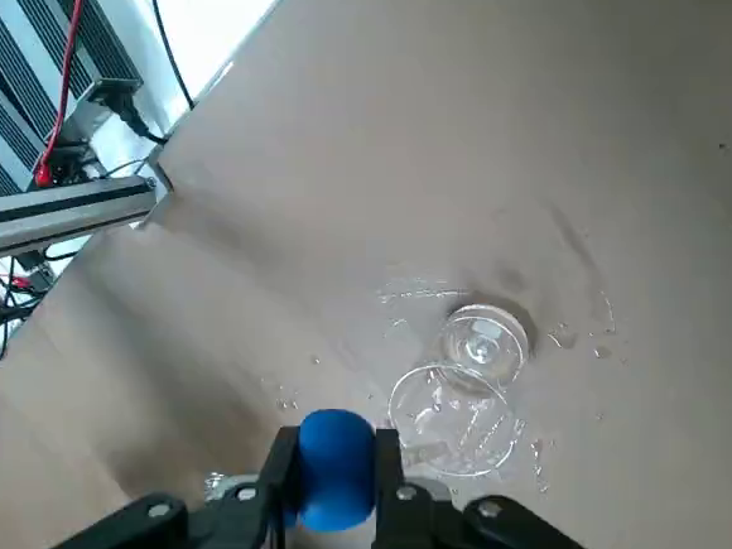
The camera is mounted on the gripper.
Input: What depth would a depth sensor at the camera report for the pipette at x=337, y=471?
A: 0.130 metres
B: 0.073 metres
Output: A
Input: Compute the depth of the spot at x=454, y=348 in camera coordinates.
A: 0.955 metres
B: 0.457 metres
C: 1.997 metres
D: 4.174 metres
Output: B
Input: Let me check the distance from the pipette at x=337, y=471 to the spot at x=351, y=208.
A: 0.345 metres
B: 0.163 metres
Output: A
Input: Checking: how far is the spot at x=506, y=366 from my camera right now?
A: 0.093 metres
B: 0.960 metres
C: 0.203 metres
D: 0.441 metres
Output: D
Input: Could you figure out which of the spot at x=550, y=266 and the spot at x=61, y=511 is farther away?
A: the spot at x=550, y=266
B: the spot at x=61, y=511
Output: B
Input: Tell me the distance from the viewpoint to the spot at x=184, y=217.
A: 0.539 metres
B: 0.347 metres
Output: A
Input: From this vantage point, how far off is the spot at x=107, y=442?
A: 1.110 metres
B: 0.740 metres
C: 0.494 metres
Output: B
Input: The spot at x=61, y=511 and the spot at x=550, y=266: distance?
A: 2.049 metres
B: 0.951 metres
C: 0.441 metres
Output: B
